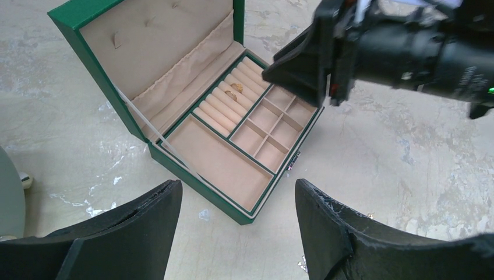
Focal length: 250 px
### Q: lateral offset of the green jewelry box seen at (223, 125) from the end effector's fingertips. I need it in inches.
left by 1.2

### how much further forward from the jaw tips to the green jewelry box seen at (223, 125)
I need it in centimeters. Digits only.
18.2

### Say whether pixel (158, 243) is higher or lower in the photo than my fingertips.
lower

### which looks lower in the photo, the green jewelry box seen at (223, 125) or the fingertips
the fingertips

